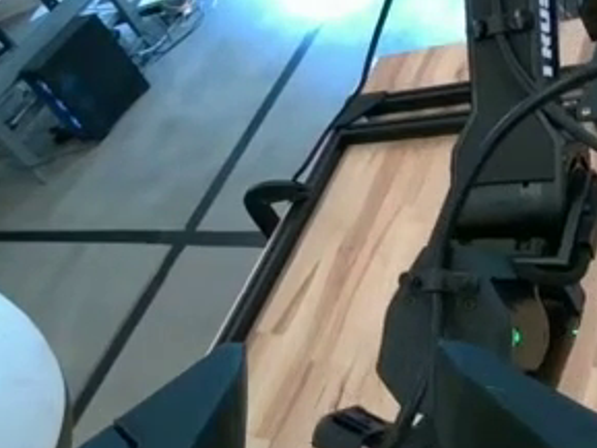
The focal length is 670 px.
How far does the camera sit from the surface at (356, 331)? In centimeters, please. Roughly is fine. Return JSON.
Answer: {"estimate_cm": 67}
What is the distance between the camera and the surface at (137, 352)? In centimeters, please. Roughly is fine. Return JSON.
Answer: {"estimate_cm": 216}
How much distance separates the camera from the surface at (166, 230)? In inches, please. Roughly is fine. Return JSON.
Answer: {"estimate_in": 103}
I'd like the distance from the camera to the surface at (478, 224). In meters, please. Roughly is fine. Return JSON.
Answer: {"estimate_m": 0.36}
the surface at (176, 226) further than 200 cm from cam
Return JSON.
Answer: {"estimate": true}
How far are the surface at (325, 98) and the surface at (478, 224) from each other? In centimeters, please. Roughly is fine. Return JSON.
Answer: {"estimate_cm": 242}
